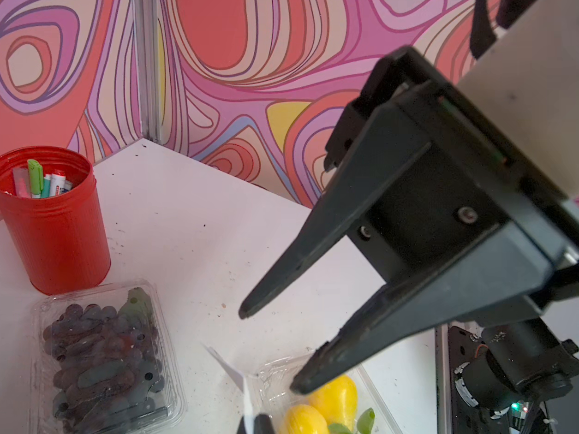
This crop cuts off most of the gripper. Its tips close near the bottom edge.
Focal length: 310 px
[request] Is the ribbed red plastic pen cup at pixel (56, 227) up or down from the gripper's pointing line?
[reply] Down
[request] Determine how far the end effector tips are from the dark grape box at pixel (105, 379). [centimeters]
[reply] About 26 centimeters
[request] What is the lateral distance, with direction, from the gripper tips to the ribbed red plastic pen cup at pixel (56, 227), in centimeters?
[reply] 23 centimeters to the left
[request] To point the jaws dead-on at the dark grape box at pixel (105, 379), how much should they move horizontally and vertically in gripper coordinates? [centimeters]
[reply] 14 centimeters to the left; 15 centimeters down
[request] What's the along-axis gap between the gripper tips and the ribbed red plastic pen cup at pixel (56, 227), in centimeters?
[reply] About 28 centimeters
